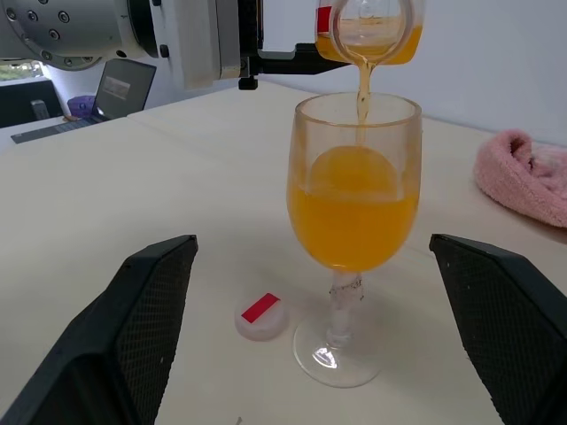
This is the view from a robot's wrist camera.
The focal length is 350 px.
Estimate the white cap's real width, not how big it looks in the image. (Unit: m)
Answer:
For the white cap, the width is 0.039 metres.
What is the distance between the camera and the drink located at 351,219, in m?
Answer:
The z-distance from the camera to the drink located at 351,219 is 0.163 metres.
